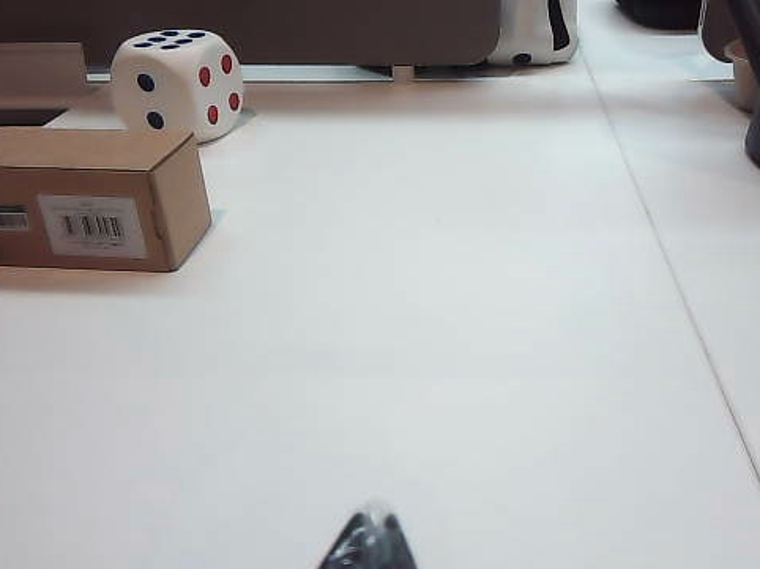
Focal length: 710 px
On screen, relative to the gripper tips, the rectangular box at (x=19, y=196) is higher.
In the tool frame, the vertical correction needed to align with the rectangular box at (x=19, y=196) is 0.119 m down.
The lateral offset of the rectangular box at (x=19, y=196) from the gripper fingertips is 0.245 m to the left.
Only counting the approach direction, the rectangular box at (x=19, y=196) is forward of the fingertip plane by 0.306 m.
